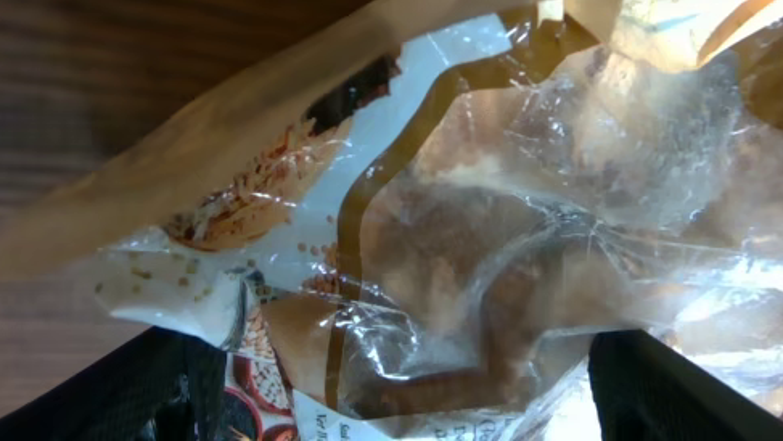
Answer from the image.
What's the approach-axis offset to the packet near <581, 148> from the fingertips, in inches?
0.2 in
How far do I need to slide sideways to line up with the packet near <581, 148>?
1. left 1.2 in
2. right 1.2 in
2
